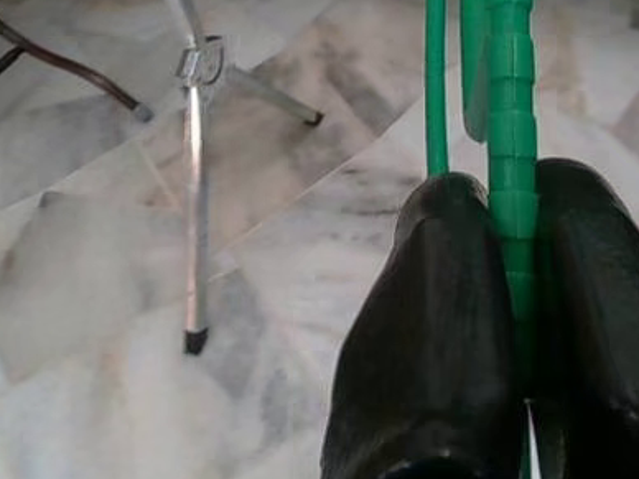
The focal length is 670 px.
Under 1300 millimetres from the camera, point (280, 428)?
Yep.
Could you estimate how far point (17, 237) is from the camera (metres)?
1.069
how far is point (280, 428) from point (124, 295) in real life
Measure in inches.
12.1
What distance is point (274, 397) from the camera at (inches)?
34.1
